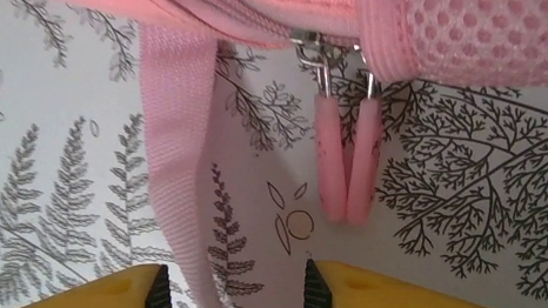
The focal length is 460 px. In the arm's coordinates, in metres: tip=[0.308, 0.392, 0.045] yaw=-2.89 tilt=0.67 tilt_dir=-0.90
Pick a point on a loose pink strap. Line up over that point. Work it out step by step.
Loose pink strap: at (175, 133)
Where the gripper would land: (270, 261)
Gap right in the image ≈ -0.025 m
Gap up in the image ≈ 0.034 m
Image right, in the arm's axes = (cos(yaw), sin(yaw)) = (cos(-2.89), sin(-2.89)) = (-0.969, -0.249)
Image up, in the arm's axes = (-sin(yaw), cos(yaw)) = (0.249, -0.969)
Move = gap right · image right + gap up · image up = -0.025 · (-0.969, -0.249) + 0.034 · (0.249, -0.969) = (0.033, -0.027) m
Target = tip + move = (0.308, 0.392) + (0.033, -0.027) = (0.341, 0.365) m
Distance to move = √(0.033² + (-0.027)²) = 0.043 m
Lined up to begin with (within 0.02 m)? 0.043 ≥ 0.02, so no
